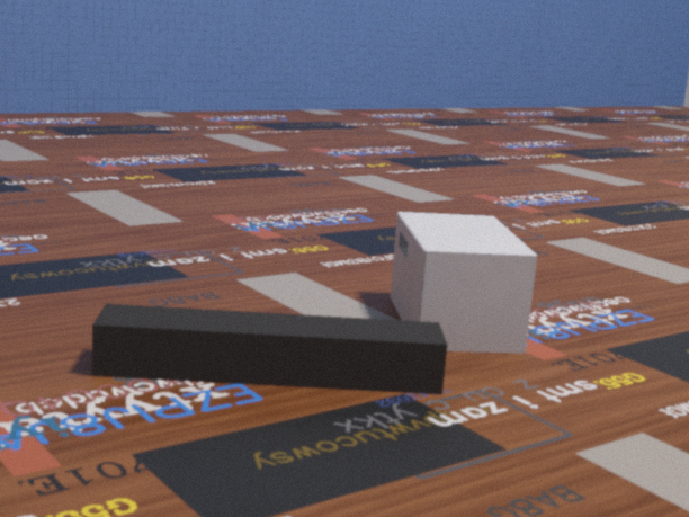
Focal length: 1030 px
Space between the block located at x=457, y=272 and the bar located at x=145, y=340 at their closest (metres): 0.021 m
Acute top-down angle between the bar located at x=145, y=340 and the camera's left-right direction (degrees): 2 deg
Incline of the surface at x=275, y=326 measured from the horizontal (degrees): 0 deg
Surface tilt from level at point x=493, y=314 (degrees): 90 deg
